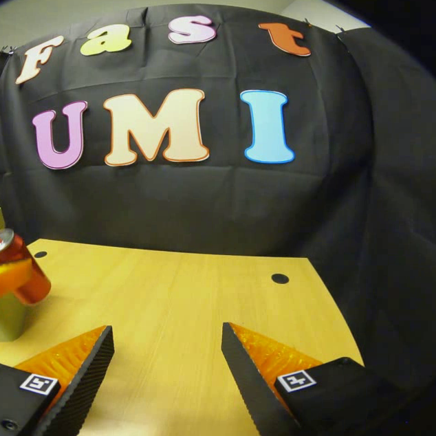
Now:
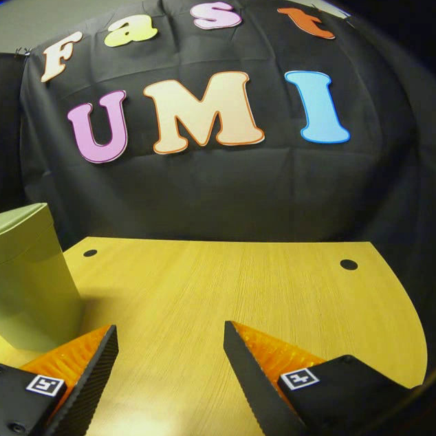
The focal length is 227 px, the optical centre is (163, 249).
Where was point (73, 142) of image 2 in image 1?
[34, 146]
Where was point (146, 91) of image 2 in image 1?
[106, 103]
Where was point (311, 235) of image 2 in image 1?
[247, 248]
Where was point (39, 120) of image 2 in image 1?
[7, 122]
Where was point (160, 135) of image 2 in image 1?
[112, 148]
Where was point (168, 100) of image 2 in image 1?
[124, 114]
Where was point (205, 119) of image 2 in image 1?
[156, 135]
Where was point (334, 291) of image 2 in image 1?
[260, 302]
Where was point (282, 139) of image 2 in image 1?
[226, 157]
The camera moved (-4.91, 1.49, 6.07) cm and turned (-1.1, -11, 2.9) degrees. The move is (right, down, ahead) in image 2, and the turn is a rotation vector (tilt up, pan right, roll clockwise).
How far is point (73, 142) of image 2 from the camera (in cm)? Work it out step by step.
In image 1: (34, 146)
Lens distortion: too large to triangulate
Depth by eye ≈ 76.7 cm
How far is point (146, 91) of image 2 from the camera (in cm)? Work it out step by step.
In image 1: (106, 103)
Lens distortion: too large to triangulate
Depth by eye ≈ 58.1 cm
